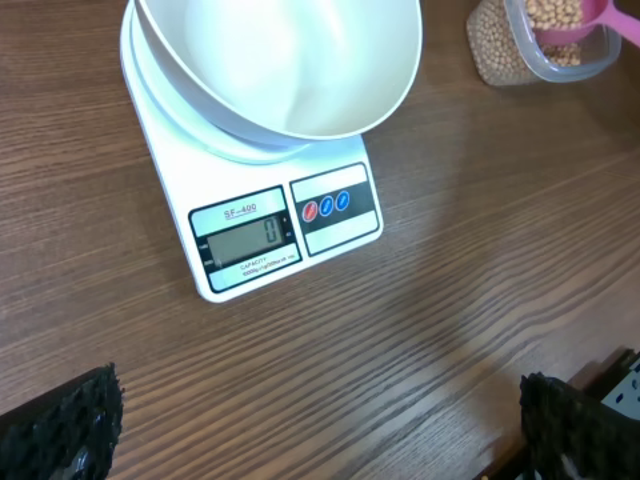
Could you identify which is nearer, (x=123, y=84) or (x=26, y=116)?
(x=26, y=116)

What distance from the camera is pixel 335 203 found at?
31.8cm

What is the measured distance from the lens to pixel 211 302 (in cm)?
28.8

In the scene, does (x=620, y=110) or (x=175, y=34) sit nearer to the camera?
(x=175, y=34)

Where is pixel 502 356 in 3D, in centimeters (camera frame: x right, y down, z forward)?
(17.6, 11.3, 41.2)

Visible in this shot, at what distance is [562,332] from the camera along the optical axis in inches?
18.11

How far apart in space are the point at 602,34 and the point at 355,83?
0.33 metres

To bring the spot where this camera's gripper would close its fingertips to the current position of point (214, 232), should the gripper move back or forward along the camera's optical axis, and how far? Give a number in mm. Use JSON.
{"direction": "forward", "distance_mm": 178}

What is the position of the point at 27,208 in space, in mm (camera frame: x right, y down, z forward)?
(-164, -18, 246)

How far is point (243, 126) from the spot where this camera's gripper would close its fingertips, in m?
0.16

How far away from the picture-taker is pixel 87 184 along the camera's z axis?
0.855 ft

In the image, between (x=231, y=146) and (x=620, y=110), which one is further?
(x=620, y=110)

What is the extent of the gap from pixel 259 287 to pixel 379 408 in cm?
14.3

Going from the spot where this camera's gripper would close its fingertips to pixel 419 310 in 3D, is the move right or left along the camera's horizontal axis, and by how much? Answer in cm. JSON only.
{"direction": "right", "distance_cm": 8.4}

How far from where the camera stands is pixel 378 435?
33.9cm

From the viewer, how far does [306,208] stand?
12.04 inches

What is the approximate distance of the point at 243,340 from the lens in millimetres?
295

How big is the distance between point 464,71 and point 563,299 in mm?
267

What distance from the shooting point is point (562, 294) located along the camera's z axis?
46.6 cm

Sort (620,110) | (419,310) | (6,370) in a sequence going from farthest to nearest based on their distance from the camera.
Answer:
(620,110), (419,310), (6,370)

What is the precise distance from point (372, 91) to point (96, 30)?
0.18 metres

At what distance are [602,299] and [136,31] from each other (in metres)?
0.54

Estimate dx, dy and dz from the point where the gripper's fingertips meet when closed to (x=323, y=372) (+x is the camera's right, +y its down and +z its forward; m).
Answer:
(0.001, 0.065, 0.226)

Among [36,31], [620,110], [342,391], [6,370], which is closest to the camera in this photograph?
[6,370]

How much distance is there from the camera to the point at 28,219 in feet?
0.80

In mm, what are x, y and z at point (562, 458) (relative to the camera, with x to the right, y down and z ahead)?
(48, 43, 83)

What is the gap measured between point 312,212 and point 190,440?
0.554ft
